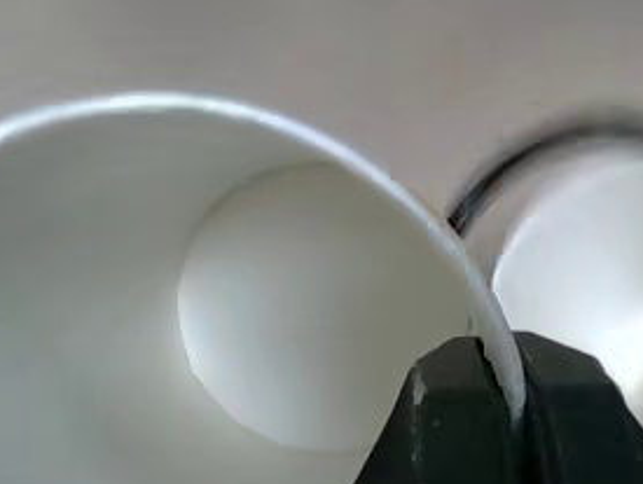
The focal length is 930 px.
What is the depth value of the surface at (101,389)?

13.3 centimetres.

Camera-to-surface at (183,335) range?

14.9 centimetres.

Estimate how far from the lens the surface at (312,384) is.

14.7 centimetres.

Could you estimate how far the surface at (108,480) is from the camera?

12.7 centimetres.

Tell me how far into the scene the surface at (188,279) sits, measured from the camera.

14.5 centimetres.

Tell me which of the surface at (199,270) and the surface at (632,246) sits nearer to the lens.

The surface at (199,270).

